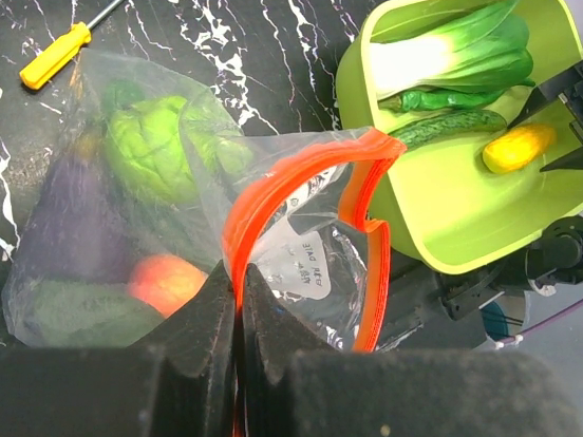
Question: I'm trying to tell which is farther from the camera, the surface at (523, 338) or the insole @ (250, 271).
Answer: no insole in this image

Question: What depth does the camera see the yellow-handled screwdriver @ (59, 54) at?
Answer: around 34.2 cm

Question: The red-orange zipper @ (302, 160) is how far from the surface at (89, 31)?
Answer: around 31.7 cm

